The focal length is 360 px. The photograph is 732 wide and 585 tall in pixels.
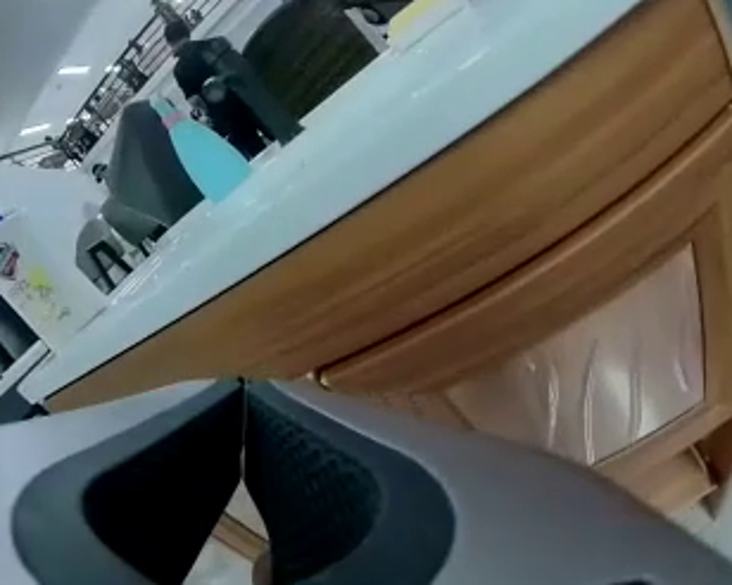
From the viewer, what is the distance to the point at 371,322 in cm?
20.0

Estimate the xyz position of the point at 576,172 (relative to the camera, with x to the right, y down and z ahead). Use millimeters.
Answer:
(99, -49, 158)

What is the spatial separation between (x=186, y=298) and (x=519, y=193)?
18.1cm

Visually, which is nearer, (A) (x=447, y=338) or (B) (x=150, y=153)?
(A) (x=447, y=338)

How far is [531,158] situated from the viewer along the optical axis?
154 millimetres

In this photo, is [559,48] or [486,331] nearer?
[559,48]

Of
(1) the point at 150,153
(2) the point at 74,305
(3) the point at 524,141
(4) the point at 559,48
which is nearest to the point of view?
(4) the point at 559,48

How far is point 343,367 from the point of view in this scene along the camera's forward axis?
21.7 centimetres

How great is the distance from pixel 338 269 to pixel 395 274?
0.092 feet

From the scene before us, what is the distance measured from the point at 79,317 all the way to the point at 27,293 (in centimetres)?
6.1

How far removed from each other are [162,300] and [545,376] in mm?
231

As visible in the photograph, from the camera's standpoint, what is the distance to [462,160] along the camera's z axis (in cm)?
15.3

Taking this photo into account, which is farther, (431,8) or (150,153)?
(150,153)

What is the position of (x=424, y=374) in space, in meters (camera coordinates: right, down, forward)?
(0.034, 0.047, 0.219)

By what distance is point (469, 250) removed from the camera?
0.582 feet

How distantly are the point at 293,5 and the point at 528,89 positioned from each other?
1.997 feet

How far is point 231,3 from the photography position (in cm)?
428.4

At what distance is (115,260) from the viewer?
4.163ft

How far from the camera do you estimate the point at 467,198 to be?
0.534 ft

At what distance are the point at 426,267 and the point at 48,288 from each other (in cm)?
34.6

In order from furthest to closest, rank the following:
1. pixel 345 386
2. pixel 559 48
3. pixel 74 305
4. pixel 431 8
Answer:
pixel 431 8
pixel 74 305
pixel 345 386
pixel 559 48

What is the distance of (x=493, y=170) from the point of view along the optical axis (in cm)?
15.6

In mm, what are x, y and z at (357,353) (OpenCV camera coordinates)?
(-4, 35, 214)
